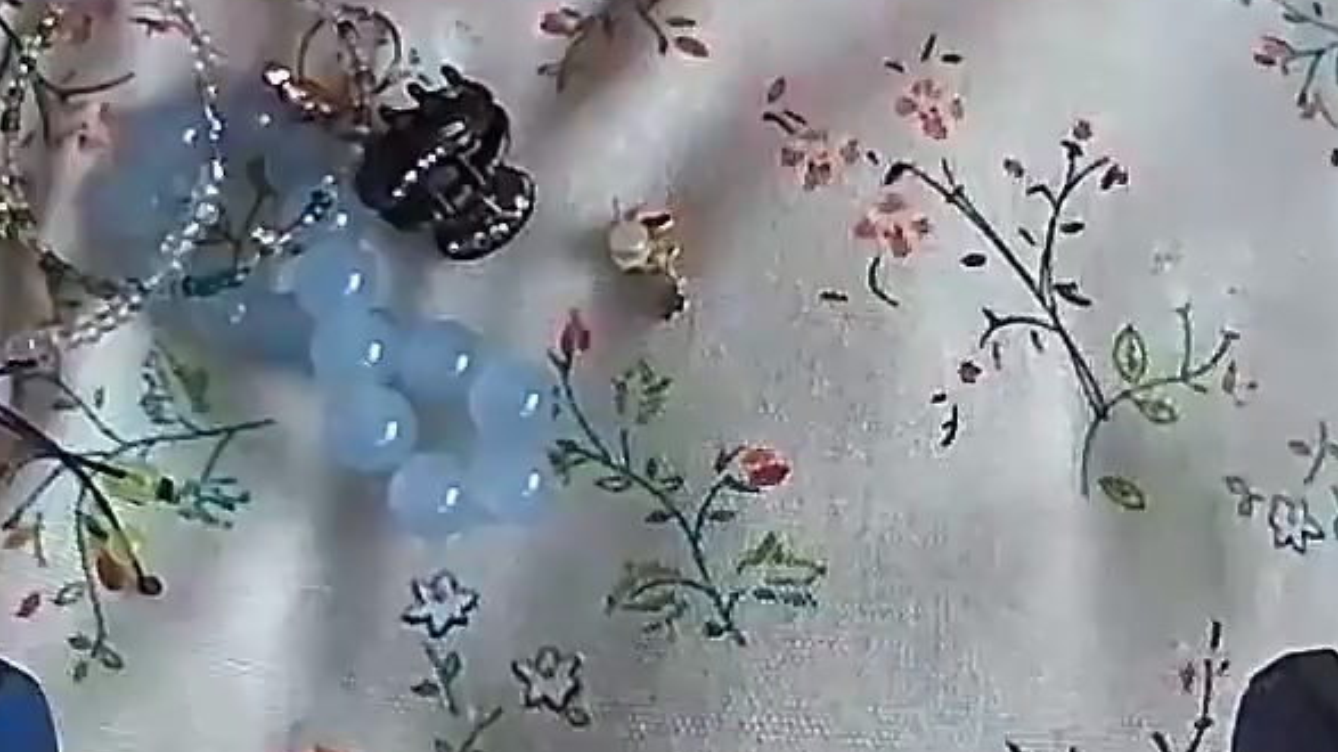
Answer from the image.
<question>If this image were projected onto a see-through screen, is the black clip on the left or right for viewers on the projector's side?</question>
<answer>Left.</answer>
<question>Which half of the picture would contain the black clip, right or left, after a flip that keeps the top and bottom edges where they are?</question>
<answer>Right.</answer>
